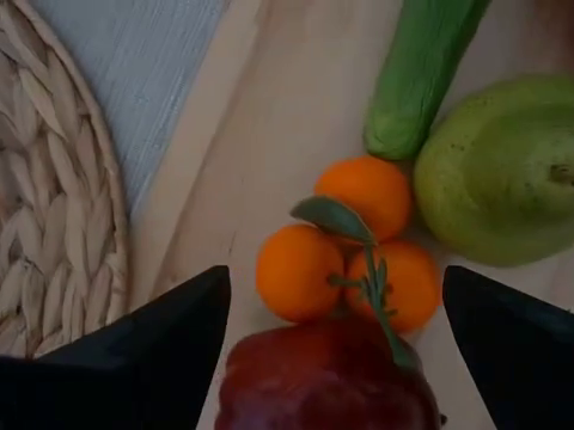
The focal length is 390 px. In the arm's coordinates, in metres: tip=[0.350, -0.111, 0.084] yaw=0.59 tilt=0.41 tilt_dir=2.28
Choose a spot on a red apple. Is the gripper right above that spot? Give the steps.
Red apple: pixel (327, 376)
Spot straight below the gripper: (337, 269)
Gap right in the picture ≈ -0.005 m
Gap up in the picture ≈ -0.036 m
Picture right, in the arm's axes = (cos(yaw), sin(yaw)) = (cos(0.59), sin(0.59)) = (0.831, 0.556)
Picture up, in the arm's axes = (-sin(yaw), cos(yaw)) = (-0.556, 0.831)
Move = gap right * picture right + gap up * picture up = -0.005 * (0.831, 0.556) + (-0.036) * (-0.556, 0.831) = (0.016, -0.033) m
Target = tip + move = (0.350, -0.111) + (0.016, -0.033) = (0.366, -0.144) m
Distance to move = sqrt(0.016^2 + (-0.033)^2) = 0.037 m
Lined up (within 0.02 m)? 0.037 >= 0.02, so no
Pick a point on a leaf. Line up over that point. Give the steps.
Leaf: pixel (335, 217)
Spot straight below the gripper: (337, 269)
Gap right in the picture ≈ -0.001 m
Gap up in the picture ≈ 0.022 m
Picture right, in the arm's axes = (cos(yaw), sin(yaw)) = (cos(0.59), sin(0.59)) = (0.831, 0.556)
Picture up, in the arm's axes = (-sin(yaw), cos(yaw)) = (-0.556, 0.831)
Move = gap right * picture right + gap up * picture up = -0.001 * (0.831, 0.556) + 0.022 * (-0.556, 0.831) = (-0.013, 0.018) m
Target = tip + move = (0.350, -0.111) + (-0.013, 0.018) = (0.337, -0.093) m
Distance to move = sqrt((-0.013)^2 + 0.018^2) = 0.022 m
Lined up before the move (within 0.02 m)? 0.022 >= 0.02, so no
